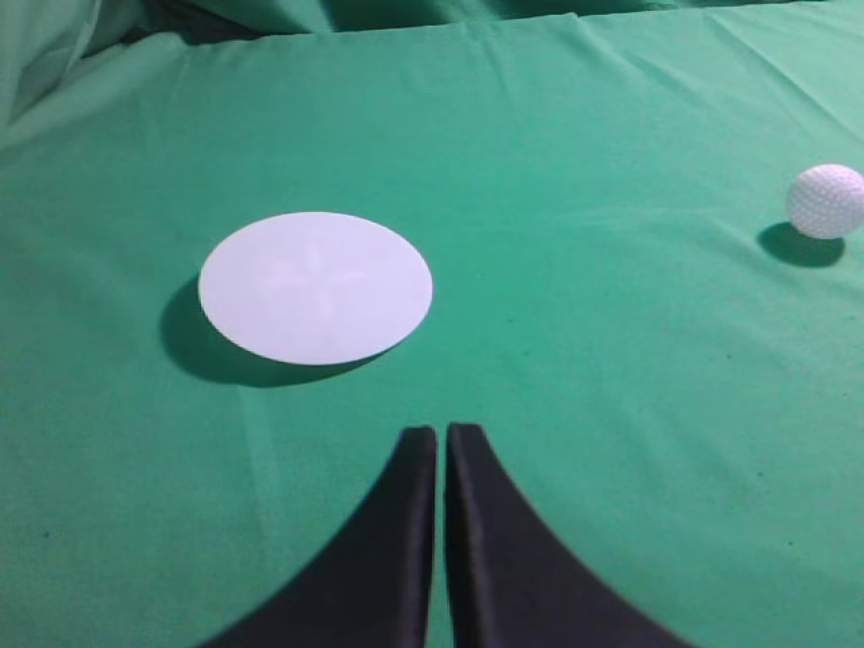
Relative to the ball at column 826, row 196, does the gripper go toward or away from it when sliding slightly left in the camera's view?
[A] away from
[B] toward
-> A
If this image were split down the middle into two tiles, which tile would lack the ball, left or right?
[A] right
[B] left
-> B
